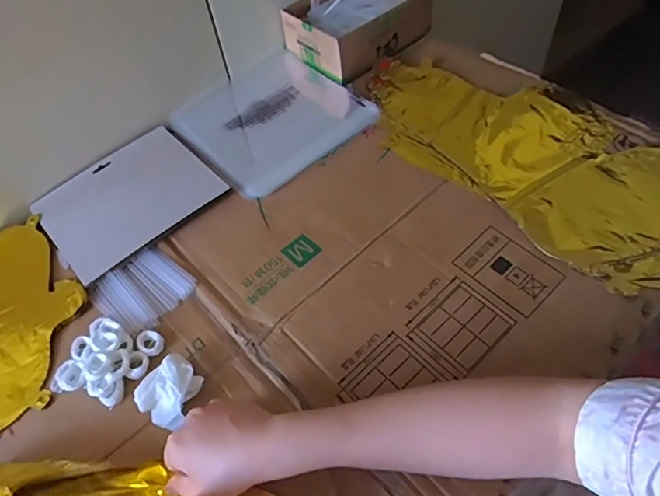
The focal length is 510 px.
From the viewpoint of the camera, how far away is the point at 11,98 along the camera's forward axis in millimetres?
610

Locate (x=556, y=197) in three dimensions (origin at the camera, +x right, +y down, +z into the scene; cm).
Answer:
(25.1, -5.7, 57.0)

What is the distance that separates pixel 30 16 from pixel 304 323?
478 mm

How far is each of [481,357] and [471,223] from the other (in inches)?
6.11

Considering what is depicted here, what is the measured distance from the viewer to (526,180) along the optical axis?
22.95 inches

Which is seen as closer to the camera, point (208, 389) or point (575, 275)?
point (208, 389)

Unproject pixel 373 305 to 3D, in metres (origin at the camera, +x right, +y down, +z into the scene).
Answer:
(0.043, 0.058, 0.508)

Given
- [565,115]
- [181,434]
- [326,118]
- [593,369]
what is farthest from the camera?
[326,118]

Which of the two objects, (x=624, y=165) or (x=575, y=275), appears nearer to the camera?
(x=575, y=275)

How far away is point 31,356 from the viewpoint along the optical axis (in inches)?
19.61

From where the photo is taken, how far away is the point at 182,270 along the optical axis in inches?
21.46

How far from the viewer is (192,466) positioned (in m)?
0.379

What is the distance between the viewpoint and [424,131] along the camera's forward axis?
64.6 centimetres

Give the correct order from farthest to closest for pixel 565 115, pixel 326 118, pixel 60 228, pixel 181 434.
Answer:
pixel 326 118
pixel 565 115
pixel 60 228
pixel 181 434

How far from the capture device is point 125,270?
1.802 ft

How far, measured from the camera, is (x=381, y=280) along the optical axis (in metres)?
0.523

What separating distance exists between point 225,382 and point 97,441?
12.4 cm

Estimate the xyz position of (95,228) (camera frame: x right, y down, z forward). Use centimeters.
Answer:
(-27.5, -2.3, 58.4)

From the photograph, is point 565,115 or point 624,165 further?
point 565,115

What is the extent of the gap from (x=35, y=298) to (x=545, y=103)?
651 millimetres

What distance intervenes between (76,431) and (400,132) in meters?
0.494

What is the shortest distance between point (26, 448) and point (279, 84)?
60.1 centimetres

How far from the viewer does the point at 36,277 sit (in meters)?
0.553
